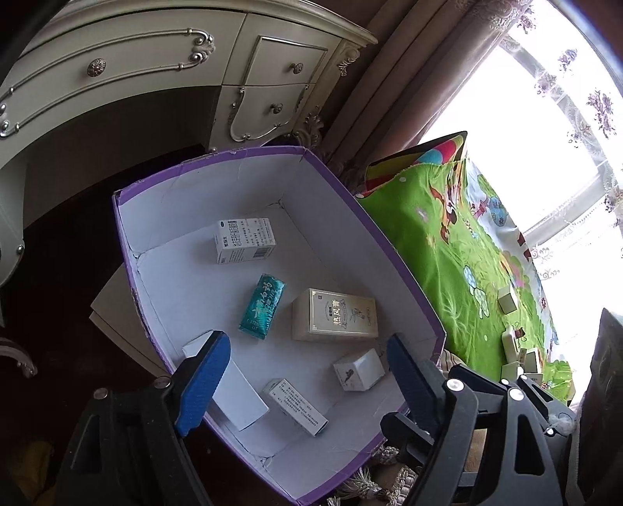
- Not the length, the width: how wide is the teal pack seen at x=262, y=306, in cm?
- It measures about 3.1 centimeters.
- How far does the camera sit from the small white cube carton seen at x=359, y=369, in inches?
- 10.0 inches, roughly.
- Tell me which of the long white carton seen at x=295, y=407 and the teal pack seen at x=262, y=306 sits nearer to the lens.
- Going with the long white carton.
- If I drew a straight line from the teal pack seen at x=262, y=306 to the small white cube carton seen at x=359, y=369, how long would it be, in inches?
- 5.2 inches
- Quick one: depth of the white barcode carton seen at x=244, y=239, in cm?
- It's about 27.3 centimeters away.
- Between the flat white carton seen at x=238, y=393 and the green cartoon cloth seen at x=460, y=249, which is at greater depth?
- The farther one is the green cartoon cloth.
